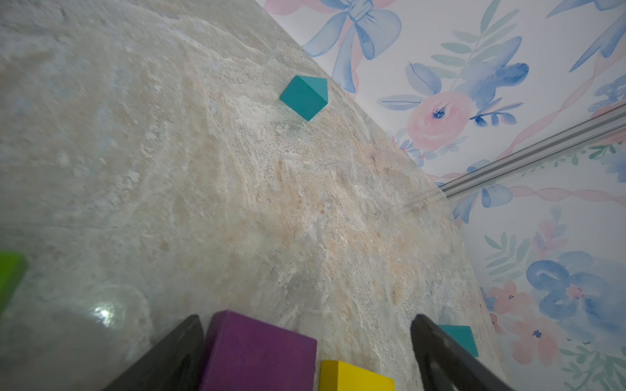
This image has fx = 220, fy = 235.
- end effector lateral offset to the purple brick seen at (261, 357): Left by 1 inch
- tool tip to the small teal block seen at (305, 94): 7 inches
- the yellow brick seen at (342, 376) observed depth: 5 inches
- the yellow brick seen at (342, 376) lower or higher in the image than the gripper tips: Lower
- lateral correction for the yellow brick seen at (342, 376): Right
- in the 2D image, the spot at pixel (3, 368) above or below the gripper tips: Below
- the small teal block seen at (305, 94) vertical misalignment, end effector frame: Up by 3 inches
